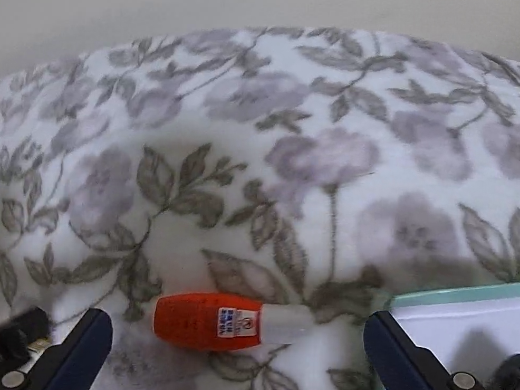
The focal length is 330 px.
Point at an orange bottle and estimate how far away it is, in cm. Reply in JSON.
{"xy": [207, 322], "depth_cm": 14.2}
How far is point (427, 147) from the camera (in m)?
0.179
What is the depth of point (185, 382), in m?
0.147
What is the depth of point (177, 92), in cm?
25.0
